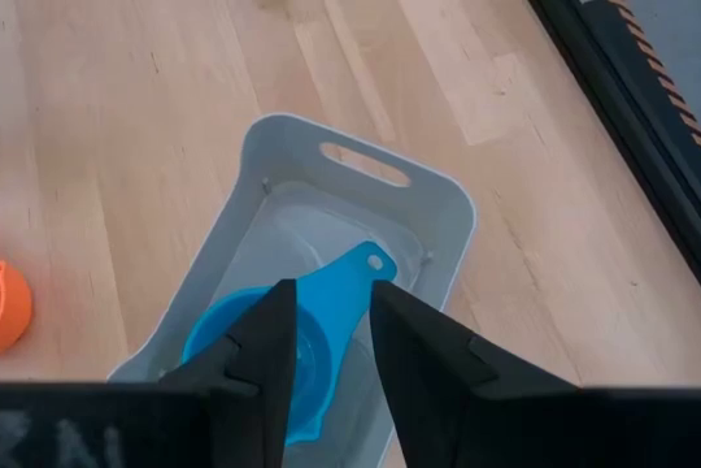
[request] Compared with the jaws, is the basket at column 423, row 195 on the left or the right?
[reply] Right
[request] The teal cup at column 313, row 330 within 0.07m of the fingers' ends? Answer yes or no.
[reply] No
[request] Depth reading at the basket at column 423, row 195?
[reply] Roughly 0.25m
